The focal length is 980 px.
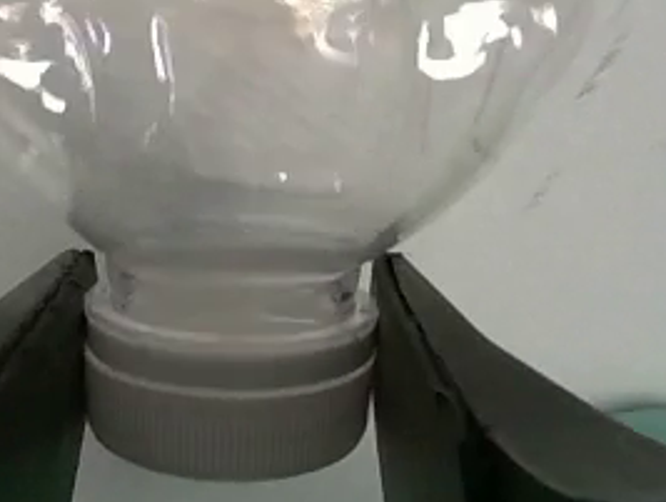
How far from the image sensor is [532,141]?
26.9 cm

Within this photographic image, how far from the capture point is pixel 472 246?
272mm

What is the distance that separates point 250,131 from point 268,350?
0.114m

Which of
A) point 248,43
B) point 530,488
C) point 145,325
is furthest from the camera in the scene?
point 248,43

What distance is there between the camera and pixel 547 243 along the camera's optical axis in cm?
27.6

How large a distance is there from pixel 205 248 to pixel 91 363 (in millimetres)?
22

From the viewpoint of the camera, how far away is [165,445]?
0.129m

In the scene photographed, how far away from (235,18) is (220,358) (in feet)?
0.416

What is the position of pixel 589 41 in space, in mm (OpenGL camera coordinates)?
(70, 57, -267)

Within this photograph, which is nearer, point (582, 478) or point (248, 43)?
point (582, 478)

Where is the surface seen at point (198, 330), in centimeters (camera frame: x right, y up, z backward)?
(-1.8, -1.0, -12.9)

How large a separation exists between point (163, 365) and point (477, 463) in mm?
59

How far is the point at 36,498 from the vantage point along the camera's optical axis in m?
0.112

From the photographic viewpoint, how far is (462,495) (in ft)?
0.250

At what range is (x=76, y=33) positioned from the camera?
0.753ft

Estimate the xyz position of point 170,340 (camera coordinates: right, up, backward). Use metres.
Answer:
(-0.021, -0.011, -0.127)

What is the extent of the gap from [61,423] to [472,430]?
6.1 centimetres

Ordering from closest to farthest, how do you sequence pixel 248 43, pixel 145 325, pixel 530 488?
pixel 530 488 < pixel 145 325 < pixel 248 43

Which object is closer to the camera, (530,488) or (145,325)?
(530,488)

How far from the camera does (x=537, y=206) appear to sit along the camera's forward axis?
273 millimetres

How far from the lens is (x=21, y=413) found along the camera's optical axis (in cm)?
10.4

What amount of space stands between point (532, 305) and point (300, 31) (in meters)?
0.103
